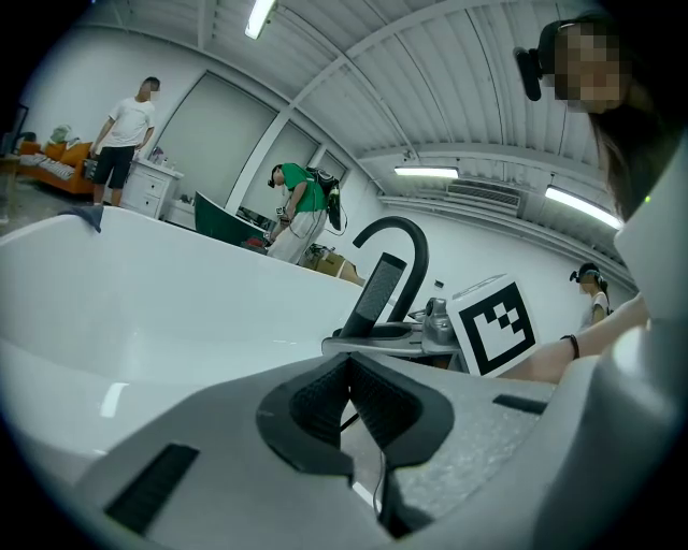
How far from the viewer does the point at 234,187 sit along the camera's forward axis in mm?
2269

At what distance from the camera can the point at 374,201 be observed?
4.14 metres

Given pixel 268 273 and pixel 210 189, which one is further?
pixel 210 189

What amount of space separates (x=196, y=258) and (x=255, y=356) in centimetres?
62.6

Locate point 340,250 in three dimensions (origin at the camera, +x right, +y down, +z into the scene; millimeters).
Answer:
(-134, -573, 4032)

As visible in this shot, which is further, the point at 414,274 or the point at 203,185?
the point at 203,185

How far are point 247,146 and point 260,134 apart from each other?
0.33 meters

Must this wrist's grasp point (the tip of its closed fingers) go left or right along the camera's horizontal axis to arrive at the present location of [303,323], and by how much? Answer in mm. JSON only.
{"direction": "left", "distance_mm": 301}

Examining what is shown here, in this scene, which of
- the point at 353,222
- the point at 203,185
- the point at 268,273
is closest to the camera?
the point at 268,273

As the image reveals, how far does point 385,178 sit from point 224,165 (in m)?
3.50

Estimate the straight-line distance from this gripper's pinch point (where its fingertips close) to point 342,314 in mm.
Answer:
1202

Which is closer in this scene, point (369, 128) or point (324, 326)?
point (324, 326)

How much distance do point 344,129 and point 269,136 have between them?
142.9 centimetres

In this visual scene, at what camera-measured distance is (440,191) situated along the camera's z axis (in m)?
2.97

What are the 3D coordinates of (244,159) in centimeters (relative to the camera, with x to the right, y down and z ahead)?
(-177.1, -200.7, 222.8)

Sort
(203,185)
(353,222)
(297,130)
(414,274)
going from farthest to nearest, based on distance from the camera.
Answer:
(353,222) → (297,130) → (203,185) → (414,274)

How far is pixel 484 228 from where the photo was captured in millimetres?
2651

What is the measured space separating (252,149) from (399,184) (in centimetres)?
331.1

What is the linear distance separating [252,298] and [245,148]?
2956 mm

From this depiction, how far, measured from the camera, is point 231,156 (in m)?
2.07

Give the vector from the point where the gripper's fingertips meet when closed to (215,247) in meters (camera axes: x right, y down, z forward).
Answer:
(-0.566, -0.165, 0.474)

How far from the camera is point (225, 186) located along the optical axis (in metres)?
2.23

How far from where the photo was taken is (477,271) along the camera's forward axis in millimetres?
2651

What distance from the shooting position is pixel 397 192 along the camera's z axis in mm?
4074

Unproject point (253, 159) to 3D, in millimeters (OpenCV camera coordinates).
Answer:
(-1597, -1978, 2242)

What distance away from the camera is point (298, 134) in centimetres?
254.4

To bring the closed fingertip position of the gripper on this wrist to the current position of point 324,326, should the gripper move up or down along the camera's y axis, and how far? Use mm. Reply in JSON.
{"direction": "down", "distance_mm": 352}
